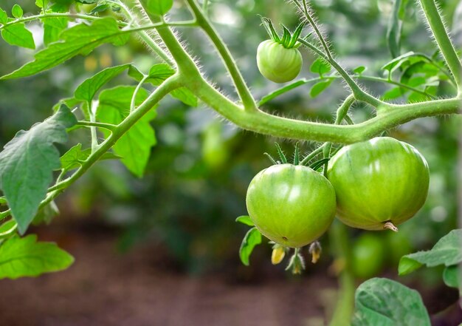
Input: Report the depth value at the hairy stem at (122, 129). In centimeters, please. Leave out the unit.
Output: 60
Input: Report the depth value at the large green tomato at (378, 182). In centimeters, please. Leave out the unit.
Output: 58
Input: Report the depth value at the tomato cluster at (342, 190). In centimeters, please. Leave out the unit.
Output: 60
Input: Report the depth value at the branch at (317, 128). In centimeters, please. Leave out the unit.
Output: 58
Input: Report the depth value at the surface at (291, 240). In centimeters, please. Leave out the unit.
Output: 60
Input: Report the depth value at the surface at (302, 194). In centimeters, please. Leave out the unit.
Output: 58
